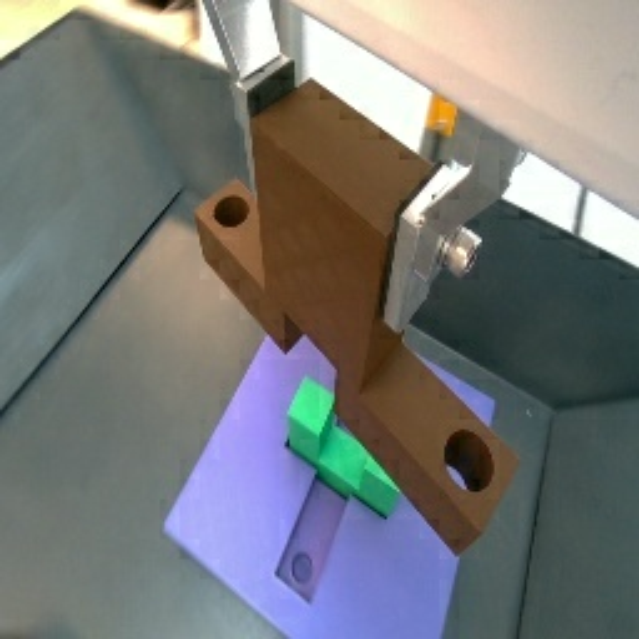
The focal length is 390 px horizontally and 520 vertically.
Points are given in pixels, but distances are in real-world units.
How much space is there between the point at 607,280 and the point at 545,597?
0.733ft

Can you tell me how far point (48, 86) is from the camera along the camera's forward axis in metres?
0.467

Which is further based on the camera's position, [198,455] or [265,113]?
[198,455]

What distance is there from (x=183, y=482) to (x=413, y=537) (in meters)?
0.228

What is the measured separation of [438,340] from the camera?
1.575 ft

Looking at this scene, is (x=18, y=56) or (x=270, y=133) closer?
(x=270, y=133)

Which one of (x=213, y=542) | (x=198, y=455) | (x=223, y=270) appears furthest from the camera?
(x=198, y=455)

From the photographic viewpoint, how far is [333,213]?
0.120 meters

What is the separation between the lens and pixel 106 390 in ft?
1.430

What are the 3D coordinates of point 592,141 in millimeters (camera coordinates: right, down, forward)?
(44, -21, 60)

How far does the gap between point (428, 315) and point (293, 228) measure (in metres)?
0.362

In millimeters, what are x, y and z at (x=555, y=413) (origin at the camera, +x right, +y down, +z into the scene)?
(278, 81, 442)

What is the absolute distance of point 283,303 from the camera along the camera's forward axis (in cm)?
17.5

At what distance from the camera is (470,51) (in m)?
0.067

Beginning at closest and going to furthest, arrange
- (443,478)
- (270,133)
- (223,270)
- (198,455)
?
(270,133)
(443,478)
(223,270)
(198,455)

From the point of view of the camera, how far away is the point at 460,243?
0.108 meters

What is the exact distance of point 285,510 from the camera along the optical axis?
33.8 cm

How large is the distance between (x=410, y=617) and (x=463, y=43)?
0.325 meters

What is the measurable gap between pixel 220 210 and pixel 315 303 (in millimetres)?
95

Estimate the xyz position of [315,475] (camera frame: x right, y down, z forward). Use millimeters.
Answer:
(3, 111, 366)

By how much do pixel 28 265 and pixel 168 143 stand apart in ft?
0.698

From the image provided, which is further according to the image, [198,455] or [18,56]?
[18,56]

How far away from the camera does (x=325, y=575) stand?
318 millimetres
